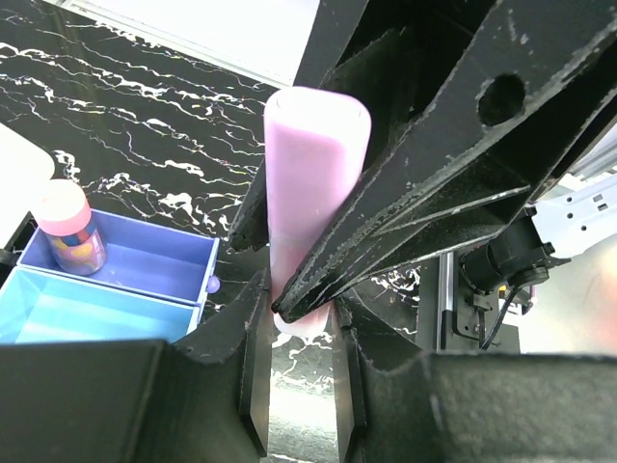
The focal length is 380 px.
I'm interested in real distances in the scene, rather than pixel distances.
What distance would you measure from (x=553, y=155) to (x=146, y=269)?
426 mm

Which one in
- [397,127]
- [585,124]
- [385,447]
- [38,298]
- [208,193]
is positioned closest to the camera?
[385,447]

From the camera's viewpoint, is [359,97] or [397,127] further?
[397,127]

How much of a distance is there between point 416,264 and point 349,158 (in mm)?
488

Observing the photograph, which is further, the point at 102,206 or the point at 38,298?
the point at 102,206

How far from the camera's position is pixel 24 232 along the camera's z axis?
41.2 centimetres

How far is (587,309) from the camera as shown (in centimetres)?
60.8

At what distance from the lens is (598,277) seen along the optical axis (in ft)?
2.121

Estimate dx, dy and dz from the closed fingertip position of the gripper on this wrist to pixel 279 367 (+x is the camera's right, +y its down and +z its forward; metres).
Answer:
(-0.033, 0.133, 0.282)

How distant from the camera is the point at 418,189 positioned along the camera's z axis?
8.4 centimetres

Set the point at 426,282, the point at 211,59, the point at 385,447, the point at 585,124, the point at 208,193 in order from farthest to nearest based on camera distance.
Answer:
the point at 211,59
the point at 426,282
the point at 208,193
the point at 585,124
the point at 385,447

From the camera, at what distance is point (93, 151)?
0.481 metres

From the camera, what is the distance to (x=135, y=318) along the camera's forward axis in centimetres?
40.7

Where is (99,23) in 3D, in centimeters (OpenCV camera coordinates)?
(-32.6, -32.8, 57.6)

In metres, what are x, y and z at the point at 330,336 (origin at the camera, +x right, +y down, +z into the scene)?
(0.025, 0.125, 0.464)

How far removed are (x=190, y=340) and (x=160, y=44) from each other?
2.103ft

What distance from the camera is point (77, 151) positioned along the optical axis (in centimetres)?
47.5

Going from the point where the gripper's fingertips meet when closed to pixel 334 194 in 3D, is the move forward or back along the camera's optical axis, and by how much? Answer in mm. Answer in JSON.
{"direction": "back", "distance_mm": 56}

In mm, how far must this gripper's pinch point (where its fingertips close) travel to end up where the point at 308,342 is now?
324

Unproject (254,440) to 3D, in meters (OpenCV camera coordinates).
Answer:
(-0.012, 0.046, 0.083)

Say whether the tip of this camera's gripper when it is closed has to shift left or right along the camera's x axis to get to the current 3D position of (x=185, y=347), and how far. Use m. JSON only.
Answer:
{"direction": "left", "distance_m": 0.023}

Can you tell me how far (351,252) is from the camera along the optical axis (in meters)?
0.101

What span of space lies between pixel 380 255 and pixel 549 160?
0.051 meters

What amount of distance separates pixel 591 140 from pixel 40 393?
125 mm

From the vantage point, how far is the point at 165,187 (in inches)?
19.21

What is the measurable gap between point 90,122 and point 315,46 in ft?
1.669
